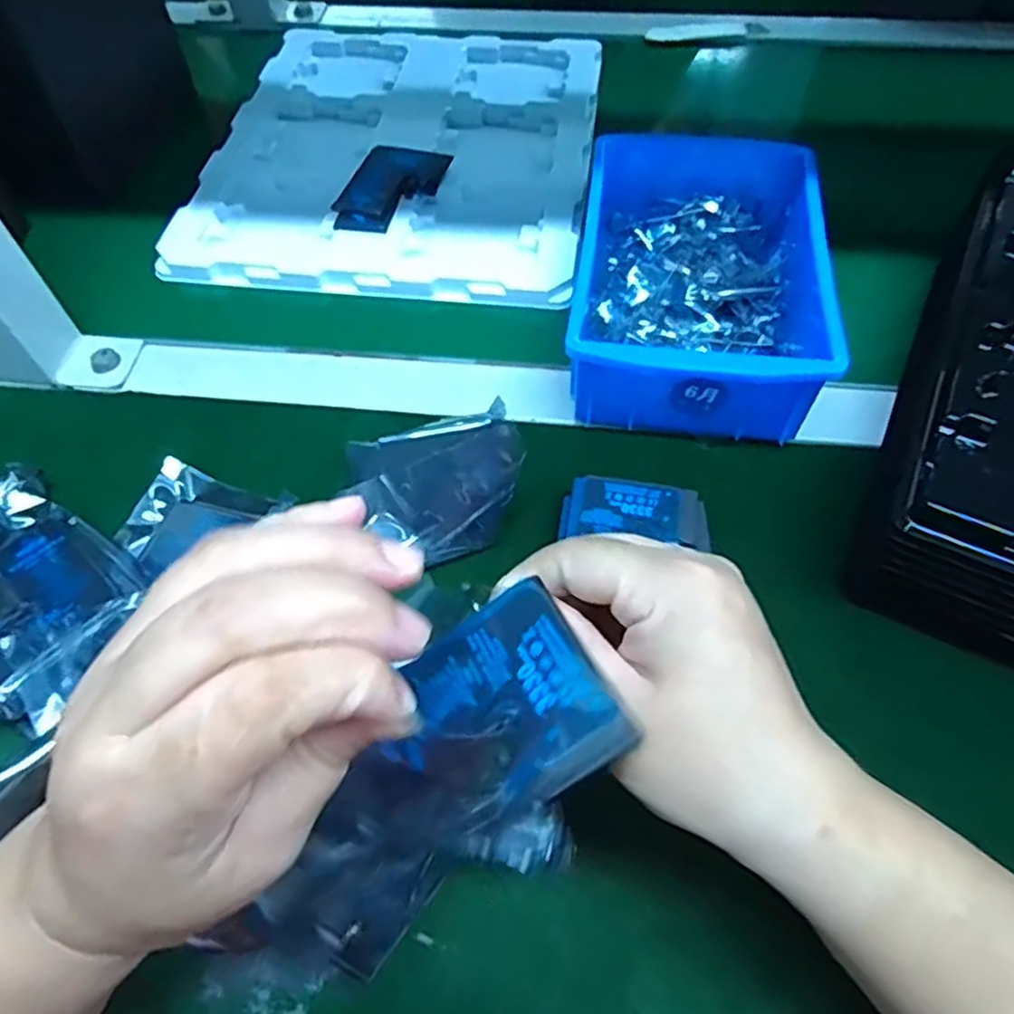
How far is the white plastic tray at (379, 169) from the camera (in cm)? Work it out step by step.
Edge pixels: (163, 230), (577, 258)
Physical span ~ 31.3 cm
Span in pixels = sqrt((577 - 163)**2 + (258 - 230)**2) = 415 px
Focal length ~ 720 px
Distance = focal length * physical span / span in pixels = 720 * 31.3 / 415 = 54.3 cm
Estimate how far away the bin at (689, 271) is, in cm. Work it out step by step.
Edge pixels: (707, 137), (707, 437)
Physical span ~ 17.4 cm
Span in pixels = 437 - 137 = 300 px
Distance = focal length * physical span / span in pixels = 720 * 17.4 / 300 = 41.8 cm
